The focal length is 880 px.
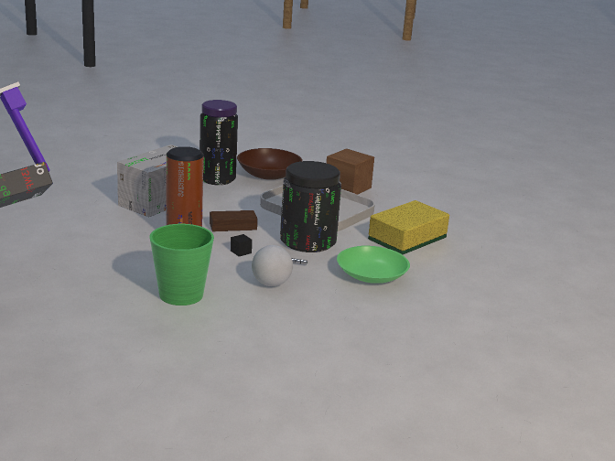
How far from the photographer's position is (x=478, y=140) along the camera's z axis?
1851 millimetres

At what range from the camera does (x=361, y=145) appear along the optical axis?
1.765m

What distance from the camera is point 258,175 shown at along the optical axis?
5.031 feet

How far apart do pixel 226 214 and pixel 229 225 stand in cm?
2.2

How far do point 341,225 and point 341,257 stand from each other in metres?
0.135

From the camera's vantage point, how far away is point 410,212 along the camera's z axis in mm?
1356

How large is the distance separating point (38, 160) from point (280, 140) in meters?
0.734

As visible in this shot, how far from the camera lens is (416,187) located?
1.574 metres

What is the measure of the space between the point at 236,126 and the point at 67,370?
2.061 ft

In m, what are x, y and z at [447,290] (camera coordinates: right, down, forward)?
(0.193, 0.083, 1.214)

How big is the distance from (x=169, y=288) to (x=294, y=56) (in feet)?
4.742

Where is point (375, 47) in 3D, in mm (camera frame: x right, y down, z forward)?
(203, -547, 2623)

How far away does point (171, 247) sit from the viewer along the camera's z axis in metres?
1.155

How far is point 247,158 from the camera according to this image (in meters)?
1.596

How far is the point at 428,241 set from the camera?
134.7 cm

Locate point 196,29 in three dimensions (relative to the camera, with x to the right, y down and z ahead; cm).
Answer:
(-33.7, -60.9, 267.3)

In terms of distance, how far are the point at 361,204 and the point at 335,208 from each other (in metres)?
0.199

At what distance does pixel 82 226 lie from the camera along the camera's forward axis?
1.326 m
